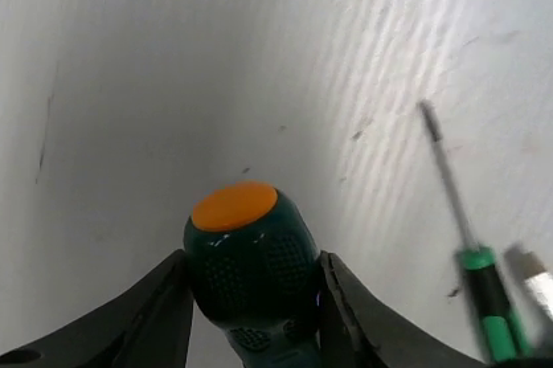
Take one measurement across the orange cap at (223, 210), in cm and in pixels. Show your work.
True size ≈ 2.1 cm
Edge pixels: (194, 221), (276, 191)
Size in the image = √((276 − 194)² + (221 − 191)²) = 87 px
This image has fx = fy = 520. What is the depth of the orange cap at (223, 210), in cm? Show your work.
Distance = focal length × true size / size in the image = 520 × 2.1 / 87 = 12.6 cm
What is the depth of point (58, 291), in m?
0.17
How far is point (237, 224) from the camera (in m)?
0.12
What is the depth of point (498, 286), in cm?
15.8
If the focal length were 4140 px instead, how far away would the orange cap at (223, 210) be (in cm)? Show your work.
Distance = focal length × true size / size in the image = 4140 × 2.1 / 87 = 99.9 cm
